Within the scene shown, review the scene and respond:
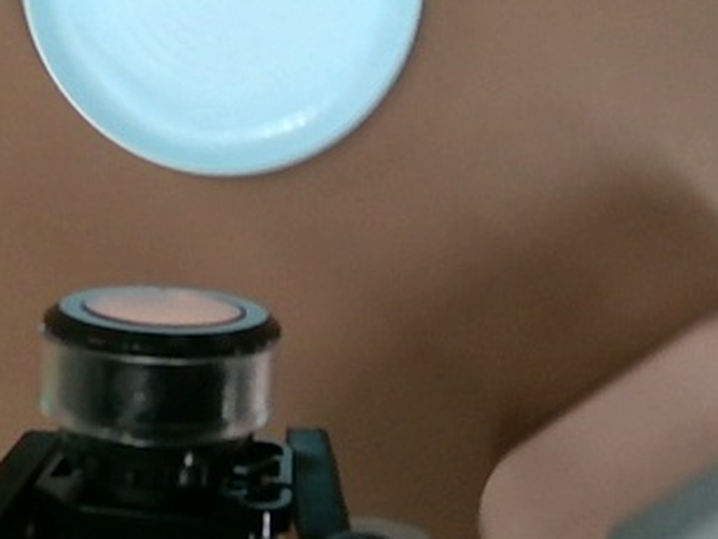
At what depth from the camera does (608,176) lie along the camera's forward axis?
471 millimetres

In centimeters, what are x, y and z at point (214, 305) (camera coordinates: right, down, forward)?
(-2.4, 0.6, 15.1)

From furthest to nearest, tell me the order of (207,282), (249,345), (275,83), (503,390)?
(503,390)
(207,282)
(275,83)
(249,345)

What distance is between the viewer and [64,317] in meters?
0.13

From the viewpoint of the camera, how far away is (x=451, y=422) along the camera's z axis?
1.679 feet

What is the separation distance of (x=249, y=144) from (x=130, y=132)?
2.33 inches

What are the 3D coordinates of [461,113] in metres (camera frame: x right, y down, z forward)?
(0.049, -0.078, 0.454)

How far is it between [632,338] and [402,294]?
0.399ft

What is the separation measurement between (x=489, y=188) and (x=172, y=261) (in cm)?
16.6

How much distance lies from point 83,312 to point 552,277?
0.38 meters

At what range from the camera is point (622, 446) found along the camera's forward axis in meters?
0.43

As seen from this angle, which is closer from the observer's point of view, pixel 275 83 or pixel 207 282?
pixel 275 83

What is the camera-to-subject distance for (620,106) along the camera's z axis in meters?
0.46

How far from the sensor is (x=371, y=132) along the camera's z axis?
1.490 feet

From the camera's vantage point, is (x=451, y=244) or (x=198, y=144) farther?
(x=451, y=244)

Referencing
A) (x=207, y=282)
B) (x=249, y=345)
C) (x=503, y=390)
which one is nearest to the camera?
(x=249, y=345)

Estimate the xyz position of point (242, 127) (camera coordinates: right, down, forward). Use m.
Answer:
(-0.057, -0.070, 0.440)

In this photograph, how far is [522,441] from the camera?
51.8 centimetres

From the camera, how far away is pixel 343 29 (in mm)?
429

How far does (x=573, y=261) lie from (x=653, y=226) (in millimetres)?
42

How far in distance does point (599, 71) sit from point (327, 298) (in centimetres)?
17.6

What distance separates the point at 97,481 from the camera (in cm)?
13.4

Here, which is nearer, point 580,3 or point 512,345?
point 580,3
